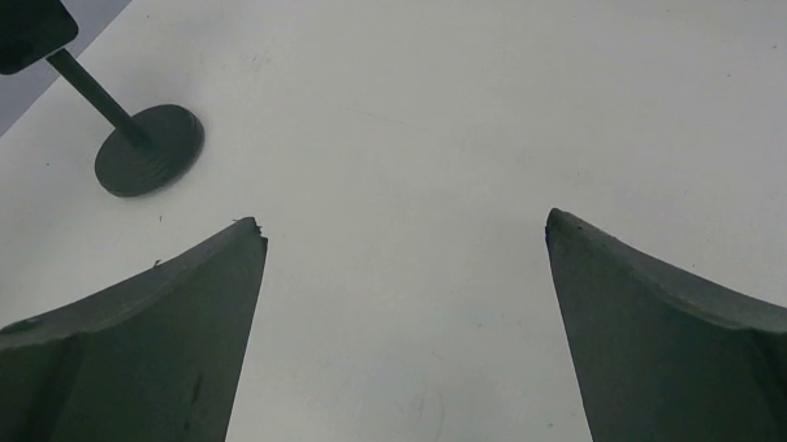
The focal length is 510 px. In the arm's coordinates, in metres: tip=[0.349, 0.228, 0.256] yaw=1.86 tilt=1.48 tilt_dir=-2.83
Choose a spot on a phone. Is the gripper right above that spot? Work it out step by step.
Phone: at (34, 24)
Going straight down, the gripper lands at: (485, 386)
Offset right in the picture ≈ -0.301 m
Offset up in the picture ≈ 0.233 m
Picture right, in the arm's axes = (cos(yaw), sin(yaw)) = (cos(1.86), sin(1.86)) = (-0.285, 0.958)
Picture up, in the arm's axes = (-sin(yaw), cos(yaw)) = (-0.958, -0.285)
Move = offset right × picture right + offset up × picture up = -0.301 × (-0.285, 0.958) + 0.233 × (-0.958, -0.285) = (-0.137, -0.355) m
New position = tip + move = (0.349, 0.228) + (-0.137, -0.355) = (0.212, -0.127) m
Length of the move = √((-0.137)² + (-0.355)²) = 0.381 m
Lined up (within 0.02 m)? 0.381 ≥ 0.02, so no
